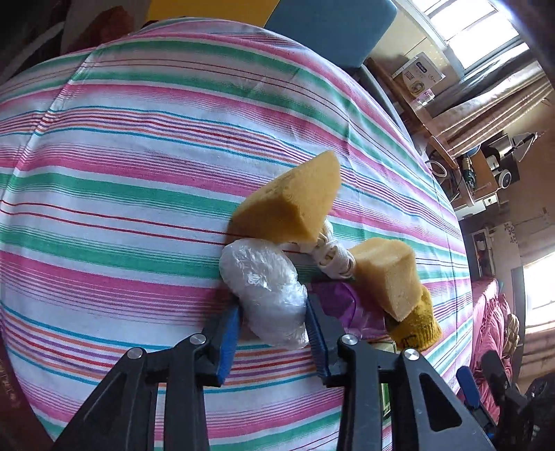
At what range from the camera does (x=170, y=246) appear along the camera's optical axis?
0.125 m

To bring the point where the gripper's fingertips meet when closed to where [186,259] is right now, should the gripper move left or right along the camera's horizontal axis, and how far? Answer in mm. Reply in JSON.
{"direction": "left", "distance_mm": 55}

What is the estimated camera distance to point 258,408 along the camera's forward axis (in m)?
0.117

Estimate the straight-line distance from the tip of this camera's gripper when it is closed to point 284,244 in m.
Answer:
0.049

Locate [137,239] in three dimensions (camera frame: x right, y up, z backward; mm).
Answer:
(-86, 1, -115)

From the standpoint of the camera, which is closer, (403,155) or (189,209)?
(189,209)

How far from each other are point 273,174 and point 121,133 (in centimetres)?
13.8

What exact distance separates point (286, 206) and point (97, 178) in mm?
134

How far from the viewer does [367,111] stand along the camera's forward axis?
0.252 metres

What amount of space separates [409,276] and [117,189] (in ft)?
0.711

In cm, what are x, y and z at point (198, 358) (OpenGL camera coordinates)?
(-2.9, -4.6, -7.1)

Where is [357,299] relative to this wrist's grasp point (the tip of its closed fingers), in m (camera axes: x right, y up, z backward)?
(0.058, -0.005, -0.003)

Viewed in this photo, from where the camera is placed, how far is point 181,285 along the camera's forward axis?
12.2cm

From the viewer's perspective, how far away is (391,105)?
19.55 inches

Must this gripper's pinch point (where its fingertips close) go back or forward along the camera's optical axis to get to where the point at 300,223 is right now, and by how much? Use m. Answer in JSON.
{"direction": "back", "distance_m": 0.022}

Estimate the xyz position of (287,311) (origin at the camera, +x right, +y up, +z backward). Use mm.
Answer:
(7, -36, -108)

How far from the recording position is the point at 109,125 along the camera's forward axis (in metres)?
0.118

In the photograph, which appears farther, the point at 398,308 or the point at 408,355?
the point at 398,308

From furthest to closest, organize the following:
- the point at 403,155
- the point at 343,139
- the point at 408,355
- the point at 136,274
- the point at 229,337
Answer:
the point at 403,155 > the point at 343,139 > the point at 136,274 > the point at 229,337 > the point at 408,355

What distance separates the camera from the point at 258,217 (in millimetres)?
126

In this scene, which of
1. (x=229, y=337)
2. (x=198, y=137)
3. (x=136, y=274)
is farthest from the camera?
(x=198, y=137)

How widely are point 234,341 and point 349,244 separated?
0.148m

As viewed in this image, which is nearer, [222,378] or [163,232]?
[222,378]

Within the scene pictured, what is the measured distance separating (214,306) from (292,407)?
101 millimetres

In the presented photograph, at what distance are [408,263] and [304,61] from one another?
0.787ft

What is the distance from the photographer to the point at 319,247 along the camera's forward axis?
15.4cm

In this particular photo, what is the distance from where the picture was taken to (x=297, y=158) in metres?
0.196
